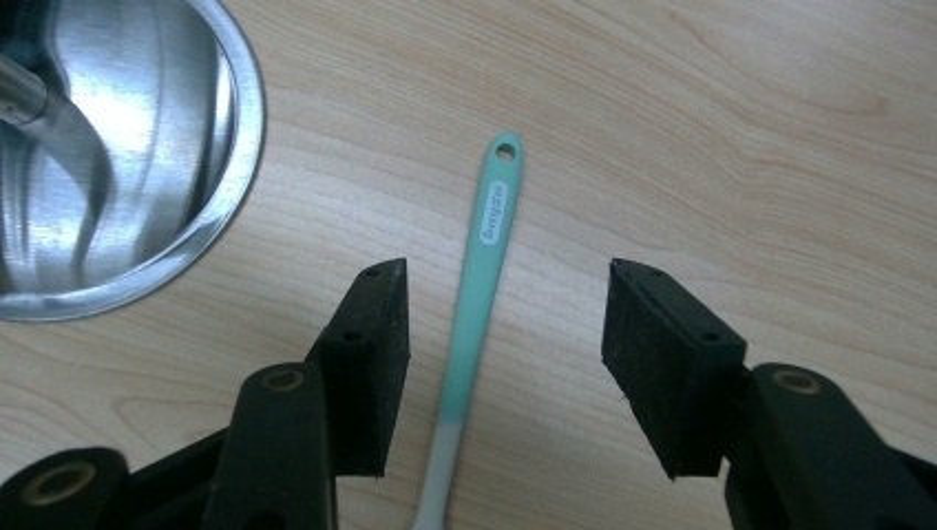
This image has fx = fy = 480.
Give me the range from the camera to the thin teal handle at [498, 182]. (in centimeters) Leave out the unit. 18
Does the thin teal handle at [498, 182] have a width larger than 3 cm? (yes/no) No.
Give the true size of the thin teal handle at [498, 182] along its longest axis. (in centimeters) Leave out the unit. 11
